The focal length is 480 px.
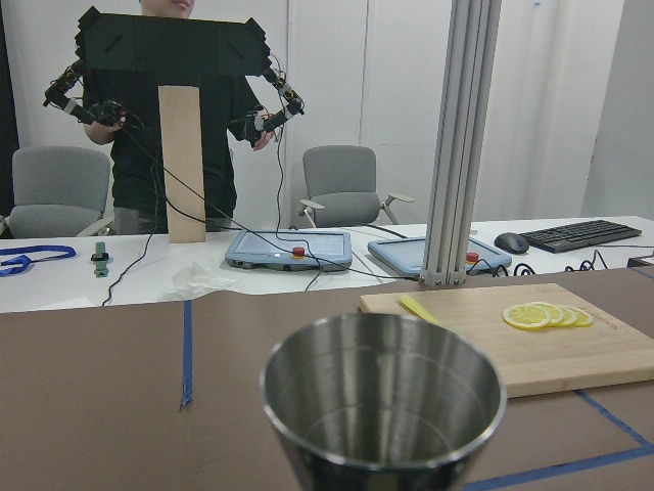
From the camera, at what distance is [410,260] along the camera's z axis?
1108 millimetres

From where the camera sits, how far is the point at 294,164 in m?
2.592

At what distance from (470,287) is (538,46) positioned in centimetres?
229.3

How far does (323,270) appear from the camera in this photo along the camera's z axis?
3.572ft

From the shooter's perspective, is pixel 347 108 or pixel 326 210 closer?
pixel 326 210

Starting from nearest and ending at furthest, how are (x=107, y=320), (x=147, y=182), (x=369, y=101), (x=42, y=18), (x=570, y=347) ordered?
(x=570, y=347) → (x=107, y=320) → (x=147, y=182) → (x=42, y=18) → (x=369, y=101)

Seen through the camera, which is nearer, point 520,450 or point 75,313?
point 520,450

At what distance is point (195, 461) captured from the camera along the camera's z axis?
392 mm

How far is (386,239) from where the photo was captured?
131.5 centimetres

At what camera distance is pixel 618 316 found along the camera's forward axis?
689 mm

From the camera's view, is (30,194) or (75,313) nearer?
(75,313)

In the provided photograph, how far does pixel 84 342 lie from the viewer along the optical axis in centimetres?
56.3

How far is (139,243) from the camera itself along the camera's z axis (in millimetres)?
1231

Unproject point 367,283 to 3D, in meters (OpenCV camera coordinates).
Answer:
(0.087, 0.078, 1.035)

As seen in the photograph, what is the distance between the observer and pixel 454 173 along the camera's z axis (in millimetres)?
702

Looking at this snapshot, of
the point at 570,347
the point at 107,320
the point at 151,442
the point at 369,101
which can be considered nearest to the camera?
the point at 151,442

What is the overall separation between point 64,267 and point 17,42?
1.662 m

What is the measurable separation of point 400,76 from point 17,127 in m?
1.929

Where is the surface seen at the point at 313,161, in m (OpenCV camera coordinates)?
(-0.073, -0.439, 2.401)

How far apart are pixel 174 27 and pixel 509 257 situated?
95.6cm

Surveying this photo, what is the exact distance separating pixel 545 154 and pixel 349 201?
1089 mm

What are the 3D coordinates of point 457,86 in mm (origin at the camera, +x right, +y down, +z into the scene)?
(182, -226, 666)

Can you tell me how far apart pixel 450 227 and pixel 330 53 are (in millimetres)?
2000
